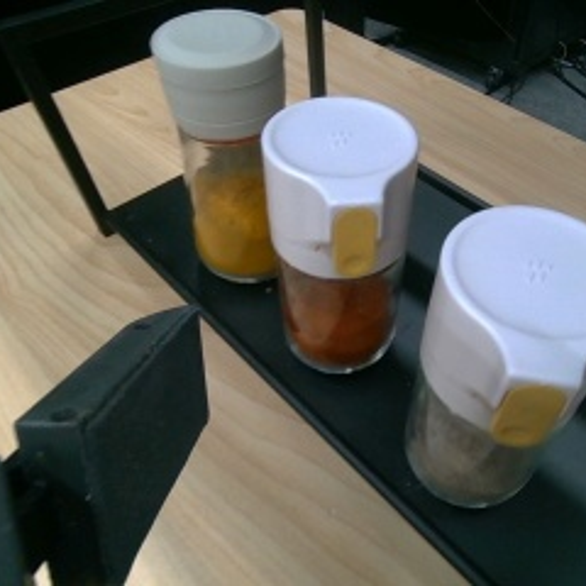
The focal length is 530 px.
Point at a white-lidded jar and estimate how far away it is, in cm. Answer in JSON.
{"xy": [535, 299], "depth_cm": 15.0}
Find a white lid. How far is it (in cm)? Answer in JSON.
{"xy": [216, 47], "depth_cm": 22.4}
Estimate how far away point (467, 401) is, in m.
0.168
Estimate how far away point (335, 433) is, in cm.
25.9
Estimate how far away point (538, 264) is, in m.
0.159
